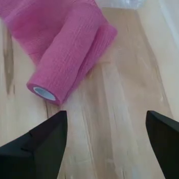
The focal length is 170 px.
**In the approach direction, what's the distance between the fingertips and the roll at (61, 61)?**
Approximately 36 millimetres.

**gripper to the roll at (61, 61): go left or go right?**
Left.

